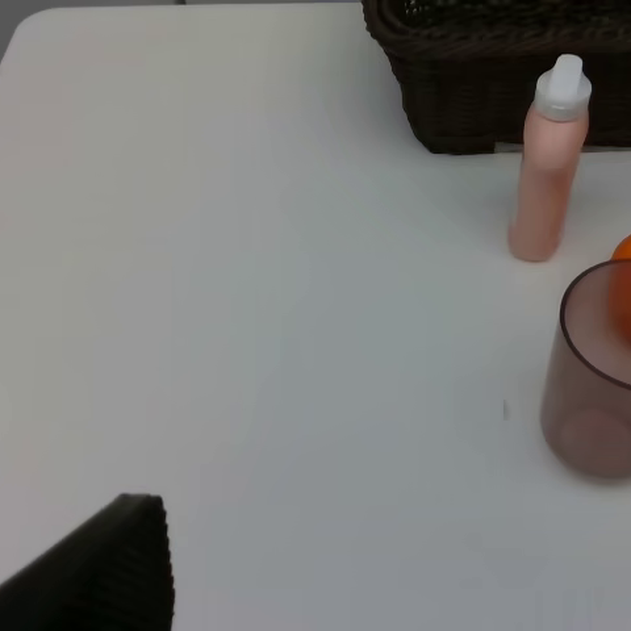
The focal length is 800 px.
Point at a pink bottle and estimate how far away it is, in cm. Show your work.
Pixel: (558, 117)
Edges: (523, 151), (575, 164)
Span in the image = sqrt((575 - 523)^2 + (164 - 151)^2) = 54 px
True span: about 2.9 cm
Depth = focal length * true span / span in the image = 800 * 2.9 / 54 = 43.0 cm
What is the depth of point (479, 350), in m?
0.449
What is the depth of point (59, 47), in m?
0.604
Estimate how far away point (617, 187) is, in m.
0.524
